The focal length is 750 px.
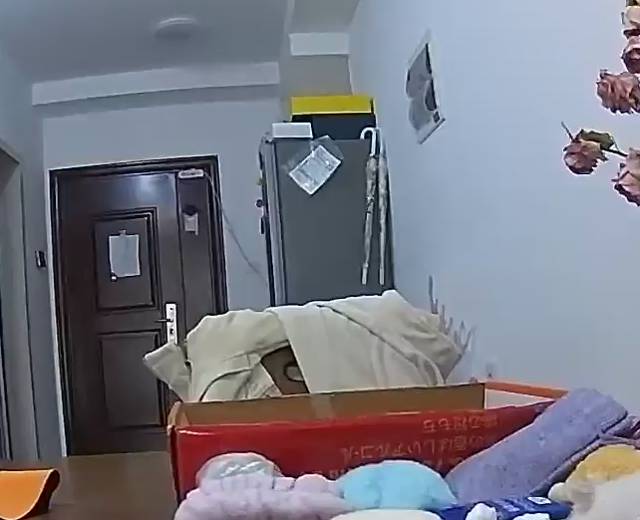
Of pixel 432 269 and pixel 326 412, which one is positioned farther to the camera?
pixel 432 269

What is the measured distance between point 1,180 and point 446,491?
423.4 centimetres

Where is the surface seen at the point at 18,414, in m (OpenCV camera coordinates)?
(-1.743, 0.872, 3.995)

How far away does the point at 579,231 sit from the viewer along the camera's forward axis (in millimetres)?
1601

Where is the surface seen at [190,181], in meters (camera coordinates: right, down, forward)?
(-0.883, -0.554, 5.122)

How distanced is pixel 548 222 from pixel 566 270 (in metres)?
0.144

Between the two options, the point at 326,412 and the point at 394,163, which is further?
the point at 394,163

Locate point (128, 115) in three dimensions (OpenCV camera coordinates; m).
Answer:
(-1.317, -1.050, 5.076)

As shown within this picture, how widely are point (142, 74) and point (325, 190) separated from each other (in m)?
2.100

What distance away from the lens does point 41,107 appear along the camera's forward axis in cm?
486.6

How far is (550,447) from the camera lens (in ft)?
1.518

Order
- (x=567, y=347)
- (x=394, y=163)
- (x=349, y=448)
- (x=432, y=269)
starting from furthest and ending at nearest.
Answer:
(x=394, y=163)
(x=432, y=269)
(x=567, y=347)
(x=349, y=448)

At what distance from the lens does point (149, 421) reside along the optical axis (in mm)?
4846

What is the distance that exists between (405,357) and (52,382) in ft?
12.514

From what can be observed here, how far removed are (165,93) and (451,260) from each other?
304.1 centimetres

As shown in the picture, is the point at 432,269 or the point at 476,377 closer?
the point at 476,377

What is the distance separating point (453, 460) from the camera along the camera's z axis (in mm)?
539

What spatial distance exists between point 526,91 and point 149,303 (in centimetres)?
365.5

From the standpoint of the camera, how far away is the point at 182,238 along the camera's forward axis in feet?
16.646

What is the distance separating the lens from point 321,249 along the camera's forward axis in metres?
3.432

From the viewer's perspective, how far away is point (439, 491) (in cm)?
45.7

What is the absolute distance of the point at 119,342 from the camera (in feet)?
16.140

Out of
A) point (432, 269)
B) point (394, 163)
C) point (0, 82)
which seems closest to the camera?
point (432, 269)
